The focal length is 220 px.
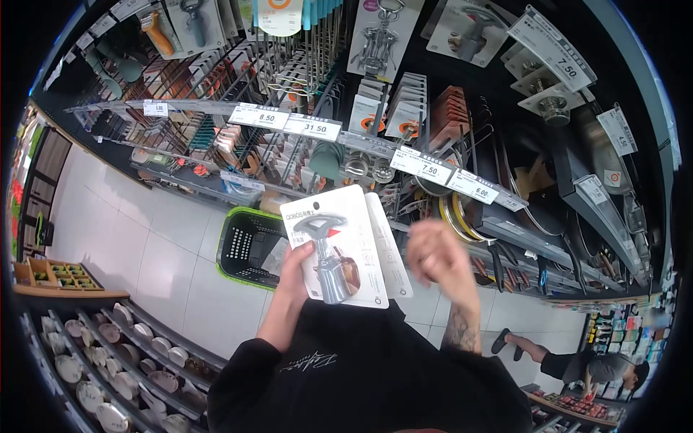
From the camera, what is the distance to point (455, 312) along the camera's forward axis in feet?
1.062

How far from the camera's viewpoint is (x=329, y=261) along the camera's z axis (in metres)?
0.295

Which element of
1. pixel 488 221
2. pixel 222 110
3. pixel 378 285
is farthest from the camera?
pixel 488 221

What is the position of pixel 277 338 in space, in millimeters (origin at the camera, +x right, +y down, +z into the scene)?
(-134, 224, 365)

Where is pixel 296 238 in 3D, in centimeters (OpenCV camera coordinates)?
(-7.8, 2.9, 33.3)

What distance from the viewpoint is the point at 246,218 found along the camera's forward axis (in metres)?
1.226

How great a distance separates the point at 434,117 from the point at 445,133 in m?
0.092

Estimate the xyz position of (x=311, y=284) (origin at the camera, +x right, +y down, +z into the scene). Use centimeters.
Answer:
(-5.8, 10.2, 34.5)

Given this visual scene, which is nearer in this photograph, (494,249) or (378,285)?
(378,285)

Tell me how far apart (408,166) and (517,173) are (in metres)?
0.381

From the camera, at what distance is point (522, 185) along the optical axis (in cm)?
45.9

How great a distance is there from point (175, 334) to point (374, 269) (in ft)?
6.301

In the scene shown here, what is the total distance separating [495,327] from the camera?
1.577 metres

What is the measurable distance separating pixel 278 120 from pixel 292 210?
0.142 m

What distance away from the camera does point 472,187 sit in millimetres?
345

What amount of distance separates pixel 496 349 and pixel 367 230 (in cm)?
211.3

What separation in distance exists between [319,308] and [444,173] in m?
0.358

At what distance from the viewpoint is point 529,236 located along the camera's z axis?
46.6 centimetres

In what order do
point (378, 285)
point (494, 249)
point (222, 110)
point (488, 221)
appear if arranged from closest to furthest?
point (378, 285) < point (222, 110) < point (488, 221) < point (494, 249)

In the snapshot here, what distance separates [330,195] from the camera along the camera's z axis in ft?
0.907

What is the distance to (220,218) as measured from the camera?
1.317 metres

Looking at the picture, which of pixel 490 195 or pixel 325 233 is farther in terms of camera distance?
pixel 490 195

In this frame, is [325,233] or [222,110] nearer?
[325,233]
